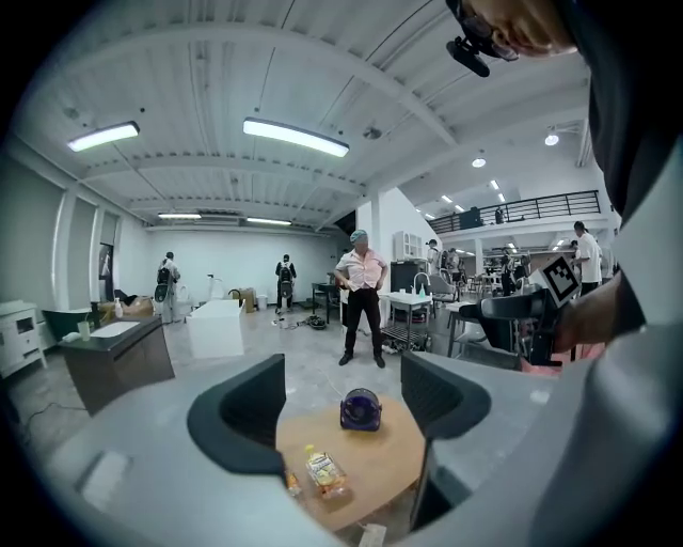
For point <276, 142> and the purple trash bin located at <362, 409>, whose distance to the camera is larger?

Point <276, 142>.

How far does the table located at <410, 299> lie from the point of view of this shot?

1.96 meters.

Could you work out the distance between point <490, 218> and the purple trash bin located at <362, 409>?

8.26 meters.

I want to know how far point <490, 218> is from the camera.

5.24 meters.

